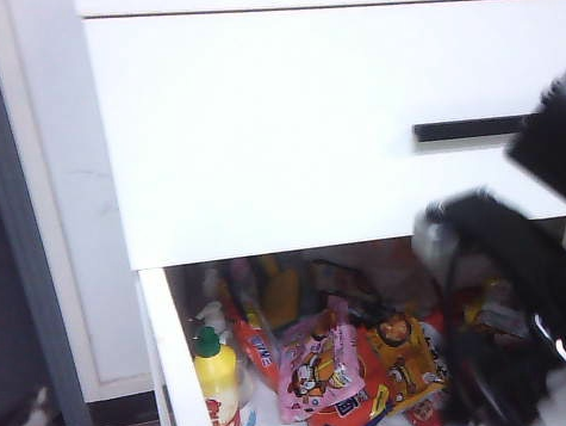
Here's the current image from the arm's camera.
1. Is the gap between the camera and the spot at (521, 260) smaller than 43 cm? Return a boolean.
true
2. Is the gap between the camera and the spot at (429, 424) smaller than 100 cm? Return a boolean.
true
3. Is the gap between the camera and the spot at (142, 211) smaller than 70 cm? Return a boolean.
true
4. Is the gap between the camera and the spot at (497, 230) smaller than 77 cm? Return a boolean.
true
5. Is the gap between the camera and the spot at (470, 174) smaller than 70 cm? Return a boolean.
true
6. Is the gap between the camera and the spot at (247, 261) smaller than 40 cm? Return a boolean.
false
